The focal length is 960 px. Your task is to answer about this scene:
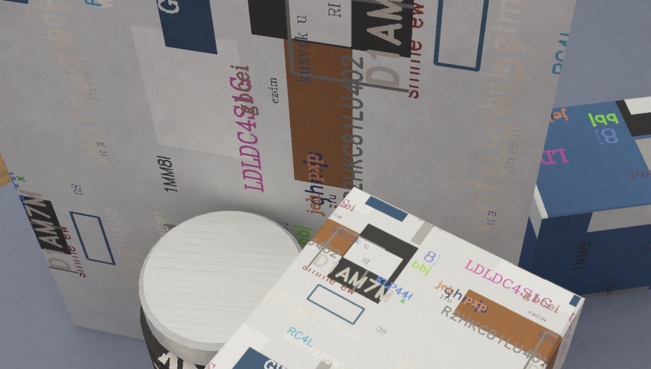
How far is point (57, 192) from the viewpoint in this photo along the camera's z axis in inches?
15.57

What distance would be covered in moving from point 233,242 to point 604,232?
185 millimetres

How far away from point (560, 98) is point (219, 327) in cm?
31.8

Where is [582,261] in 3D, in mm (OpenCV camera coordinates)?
(123, 37, 459)

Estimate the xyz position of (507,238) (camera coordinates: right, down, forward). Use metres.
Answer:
(0.065, 0.019, 0.346)

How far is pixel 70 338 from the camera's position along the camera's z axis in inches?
18.85

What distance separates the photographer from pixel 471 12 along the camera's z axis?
273 mm

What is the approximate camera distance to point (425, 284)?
0.25 m

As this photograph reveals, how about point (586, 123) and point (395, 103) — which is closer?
point (395, 103)

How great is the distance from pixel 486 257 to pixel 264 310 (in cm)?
6.0

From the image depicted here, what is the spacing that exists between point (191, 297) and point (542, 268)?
192 millimetres

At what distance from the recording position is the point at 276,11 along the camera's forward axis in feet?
0.95

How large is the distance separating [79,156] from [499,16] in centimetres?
18.0

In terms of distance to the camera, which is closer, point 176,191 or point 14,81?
point 14,81

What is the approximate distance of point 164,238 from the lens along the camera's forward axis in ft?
1.17

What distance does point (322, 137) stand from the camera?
1.081 feet

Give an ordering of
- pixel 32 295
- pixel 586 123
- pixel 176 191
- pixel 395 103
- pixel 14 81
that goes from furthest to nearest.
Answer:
pixel 32 295 > pixel 586 123 > pixel 176 191 > pixel 14 81 > pixel 395 103

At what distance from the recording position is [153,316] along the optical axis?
336 millimetres

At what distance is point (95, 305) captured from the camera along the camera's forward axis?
46.2cm

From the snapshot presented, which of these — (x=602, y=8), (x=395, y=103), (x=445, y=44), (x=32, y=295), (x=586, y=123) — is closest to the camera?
(x=445, y=44)

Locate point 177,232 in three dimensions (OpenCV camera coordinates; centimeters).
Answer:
(-5.5, 1.8, 35.9)

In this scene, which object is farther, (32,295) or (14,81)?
(32,295)

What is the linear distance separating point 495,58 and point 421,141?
0.05 m
